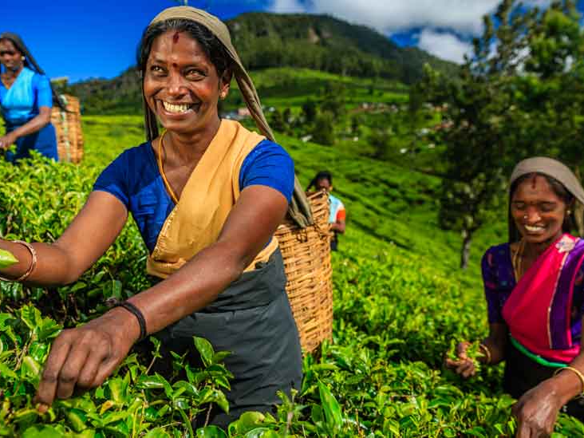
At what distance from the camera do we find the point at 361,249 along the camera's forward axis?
1183cm

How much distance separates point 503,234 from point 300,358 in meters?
45.0

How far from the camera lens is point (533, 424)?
1.82m

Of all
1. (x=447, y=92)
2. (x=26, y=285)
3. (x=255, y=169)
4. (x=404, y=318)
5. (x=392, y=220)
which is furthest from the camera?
(x=392, y=220)

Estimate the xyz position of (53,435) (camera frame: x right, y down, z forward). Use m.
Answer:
(-0.44, 0.40, 0.80)

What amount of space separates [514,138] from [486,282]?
75.9 ft

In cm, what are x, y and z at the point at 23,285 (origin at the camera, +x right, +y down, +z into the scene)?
(-92, 23, 149)

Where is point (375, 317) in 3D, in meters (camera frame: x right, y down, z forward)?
(0.66, 0.78, 3.58)

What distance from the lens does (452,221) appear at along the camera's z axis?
21.7 meters

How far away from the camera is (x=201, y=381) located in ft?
4.72

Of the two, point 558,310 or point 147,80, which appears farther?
point 558,310

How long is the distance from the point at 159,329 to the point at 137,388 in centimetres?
34

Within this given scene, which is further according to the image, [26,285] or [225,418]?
[225,418]

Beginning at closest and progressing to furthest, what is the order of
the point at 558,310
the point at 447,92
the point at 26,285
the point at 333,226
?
the point at 26,285
the point at 558,310
the point at 333,226
the point at 447,92

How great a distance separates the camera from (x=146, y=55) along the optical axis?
5.82ft

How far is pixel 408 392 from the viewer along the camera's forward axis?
85.0 inches

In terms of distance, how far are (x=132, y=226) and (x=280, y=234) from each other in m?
1.27

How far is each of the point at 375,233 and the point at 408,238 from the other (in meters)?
2.57

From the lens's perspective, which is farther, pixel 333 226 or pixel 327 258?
pixel 333 226

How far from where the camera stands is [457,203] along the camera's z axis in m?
21.7

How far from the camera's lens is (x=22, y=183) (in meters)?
2.59

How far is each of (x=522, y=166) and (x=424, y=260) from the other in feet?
50.8

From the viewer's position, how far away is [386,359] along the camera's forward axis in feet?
8.65
